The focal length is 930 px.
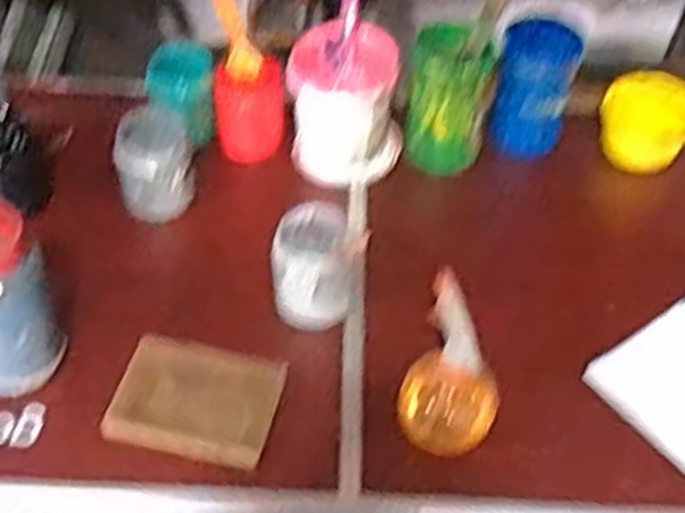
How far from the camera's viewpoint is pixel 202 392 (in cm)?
86.6

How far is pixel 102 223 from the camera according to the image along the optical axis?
1082 mm

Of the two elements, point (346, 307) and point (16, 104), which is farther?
point (16, 104)

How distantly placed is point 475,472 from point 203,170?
0.481m

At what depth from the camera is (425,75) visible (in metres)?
1.056

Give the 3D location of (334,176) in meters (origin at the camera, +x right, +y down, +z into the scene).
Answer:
(-0.010, -0.095, 1.100)

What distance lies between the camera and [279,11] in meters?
1.308

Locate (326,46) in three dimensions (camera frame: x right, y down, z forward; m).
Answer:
(-0.019, -0.246, 1.092)

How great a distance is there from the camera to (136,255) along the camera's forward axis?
1079 millimetres

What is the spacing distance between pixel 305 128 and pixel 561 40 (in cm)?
30.7

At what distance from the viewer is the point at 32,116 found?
3.652 feet

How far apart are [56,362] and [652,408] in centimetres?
58.9

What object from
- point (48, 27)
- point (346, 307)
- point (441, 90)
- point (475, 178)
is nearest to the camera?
point (346, 307)

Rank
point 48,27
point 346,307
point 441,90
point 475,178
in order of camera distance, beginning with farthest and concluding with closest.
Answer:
point 48,27
point 475,178
point 441,90
point 346,307

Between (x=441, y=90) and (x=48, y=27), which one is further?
(x=48, y=27)

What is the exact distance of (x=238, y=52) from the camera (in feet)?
3.544

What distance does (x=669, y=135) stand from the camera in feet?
3.647

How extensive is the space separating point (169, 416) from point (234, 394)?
63 mm

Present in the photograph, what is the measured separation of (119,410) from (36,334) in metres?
0.108

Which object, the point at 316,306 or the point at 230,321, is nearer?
the point at 316,306

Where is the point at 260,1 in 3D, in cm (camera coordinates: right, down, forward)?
(-11.4, -35.5, 129.7)

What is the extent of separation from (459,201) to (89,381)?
535 mm

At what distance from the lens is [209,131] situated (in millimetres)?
1112
